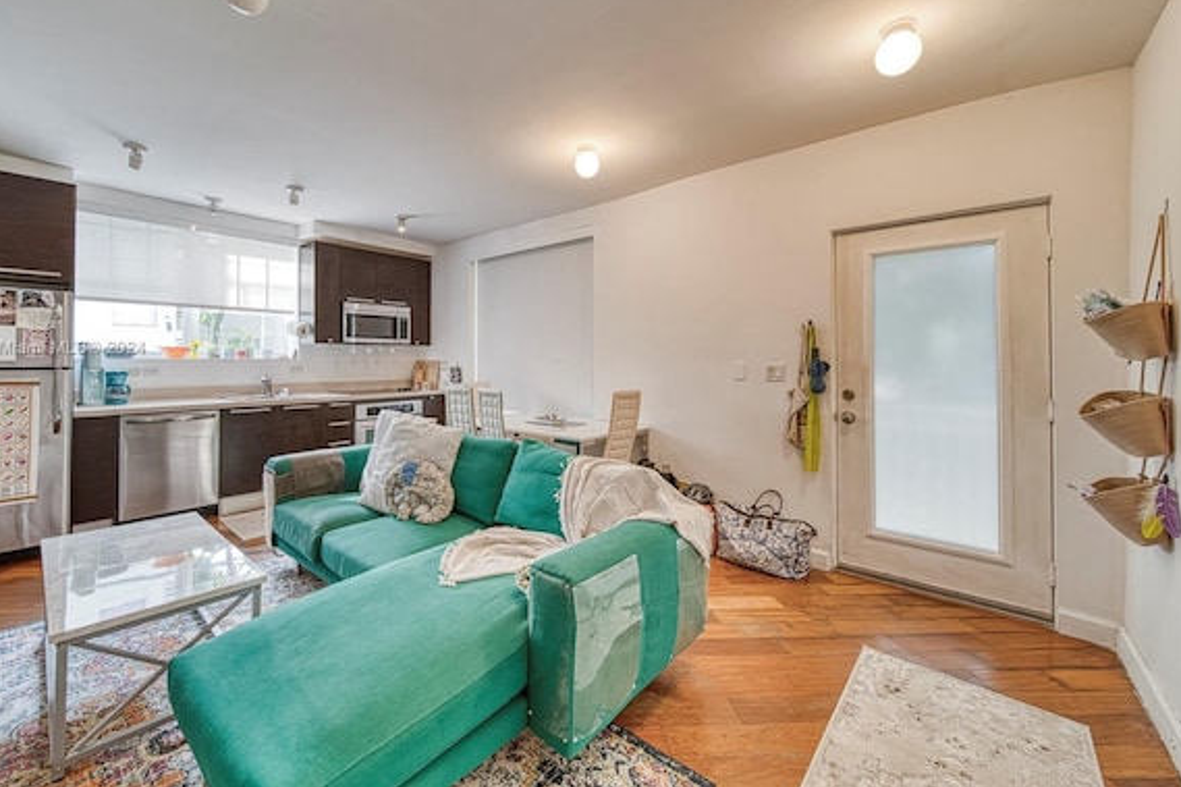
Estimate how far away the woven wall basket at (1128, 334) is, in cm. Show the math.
Endpoints: (1084, 323), (1171, 323)
Actual span ≈ 30.6 cm
Span in pixels = 1171 − 1084 = 87 px
Focal length ≈ 500 px
Depth = focal length × actual span ÷ span in pixels = 500 × 30.6 ÷ 87 = 175.9 cm
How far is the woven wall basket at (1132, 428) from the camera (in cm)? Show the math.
Endpoints: (1079, 418), (1173, 418)
Actual span ≈ 33.4 cm
Span in pixels = 1173 − 1079 = 94 px
Depth = focal length × actual span ÷ span in pixels = 500 × 33.4 ÷ 94 = 177.7 cm
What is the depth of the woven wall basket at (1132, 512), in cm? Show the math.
Endpoints: (1083, 489), (1171, 544)
Actual span ≈ 37.4 cm
Span in pixels = √((1171 − 1083)² + (544 − 489)²) = 104 px
Depth = focal length × actual span ÷ span in pixels = 500 × 37.4 ÷ 104 = 179.8 cm
